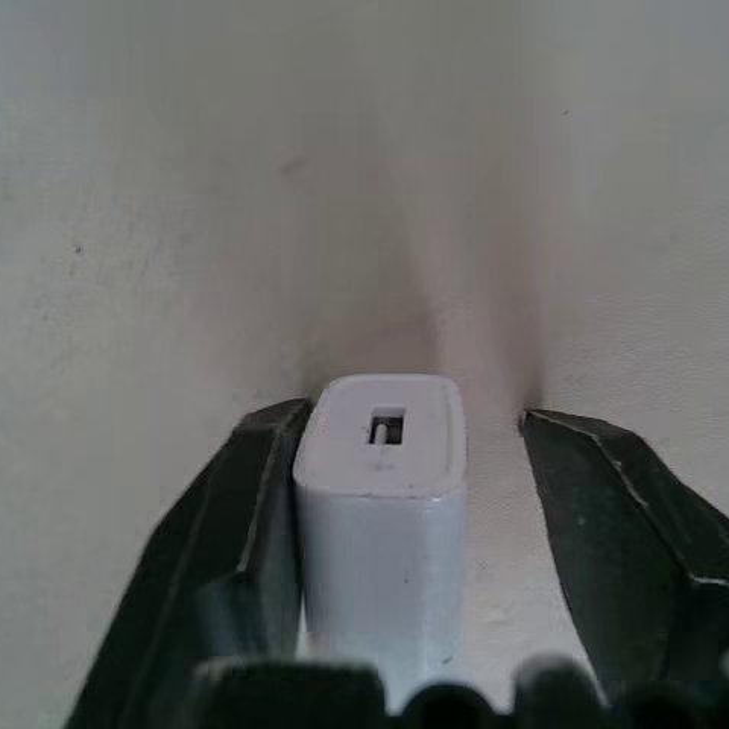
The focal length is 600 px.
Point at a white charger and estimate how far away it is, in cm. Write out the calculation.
Pixel: (381, 485)
Endpoints: (301, 539), (465, 539)
Apparent size = 465 - 301 = 164 px
Real size ≈ 2.2 cm
Depth = focal length * real size / apparent size = 600 * 2.2 / 164 = 8.0 cm
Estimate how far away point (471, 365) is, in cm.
10.5
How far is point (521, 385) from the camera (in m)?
0.105
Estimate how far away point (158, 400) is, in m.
0.110
